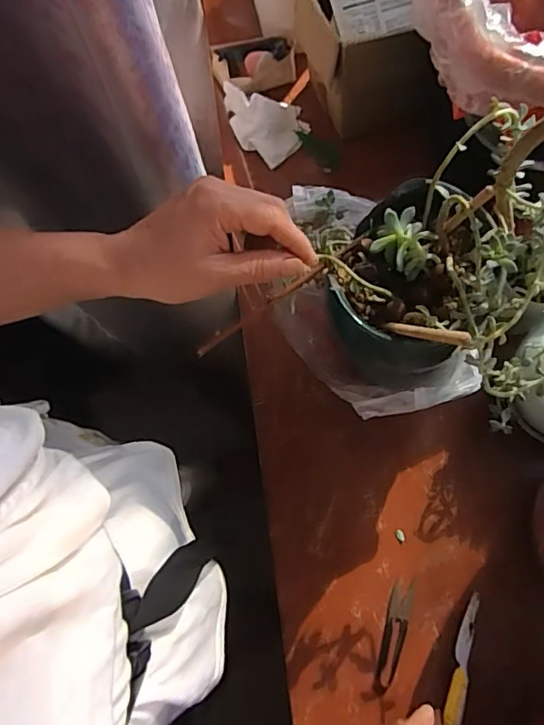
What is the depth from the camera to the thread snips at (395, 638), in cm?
54.0
